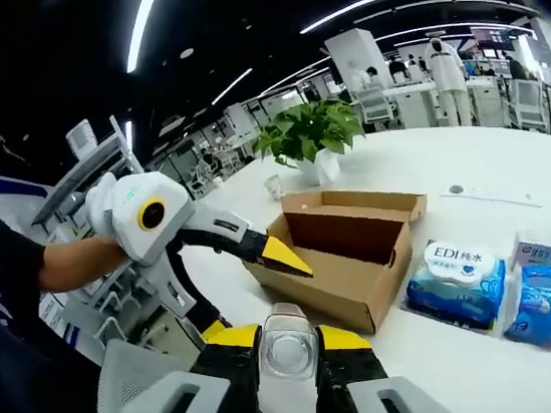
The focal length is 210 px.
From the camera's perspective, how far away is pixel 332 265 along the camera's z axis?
0.402 meters

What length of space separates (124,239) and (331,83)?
240.51 inches

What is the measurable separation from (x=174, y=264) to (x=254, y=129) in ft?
21.095

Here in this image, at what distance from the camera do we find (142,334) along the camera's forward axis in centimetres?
147.5

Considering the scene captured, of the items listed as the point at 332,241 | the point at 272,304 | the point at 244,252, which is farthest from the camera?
the point at 332,241

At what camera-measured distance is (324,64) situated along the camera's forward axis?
473.7 cm

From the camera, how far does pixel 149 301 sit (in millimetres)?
1921

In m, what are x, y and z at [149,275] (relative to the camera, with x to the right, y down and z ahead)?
(-0.116, 0.059, 0.160)

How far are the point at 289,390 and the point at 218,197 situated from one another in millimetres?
1292

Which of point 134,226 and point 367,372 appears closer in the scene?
point 367,372

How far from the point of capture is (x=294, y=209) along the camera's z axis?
527mm

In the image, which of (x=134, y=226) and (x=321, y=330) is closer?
(x=321, y=330)

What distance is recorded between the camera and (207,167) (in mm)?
6168

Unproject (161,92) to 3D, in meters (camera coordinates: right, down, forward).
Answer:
(-2.431, -2.465, 3.544)

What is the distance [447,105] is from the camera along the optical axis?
1722 millimetres

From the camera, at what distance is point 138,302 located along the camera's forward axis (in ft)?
5.982

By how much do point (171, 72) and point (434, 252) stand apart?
452.0 cm

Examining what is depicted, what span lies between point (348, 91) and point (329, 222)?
5.539 m

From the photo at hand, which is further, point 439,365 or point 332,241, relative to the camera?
point 332,241

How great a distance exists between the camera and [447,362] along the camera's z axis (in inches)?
5.52

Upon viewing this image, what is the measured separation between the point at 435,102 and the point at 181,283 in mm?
3689

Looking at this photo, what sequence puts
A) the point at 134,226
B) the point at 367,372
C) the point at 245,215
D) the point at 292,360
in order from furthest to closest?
the point at 245,215 > the point at 134,226 > the point at 292,360 > the point at 367,372

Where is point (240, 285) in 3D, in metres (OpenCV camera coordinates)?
(-0.088, 0.192, 0.490)
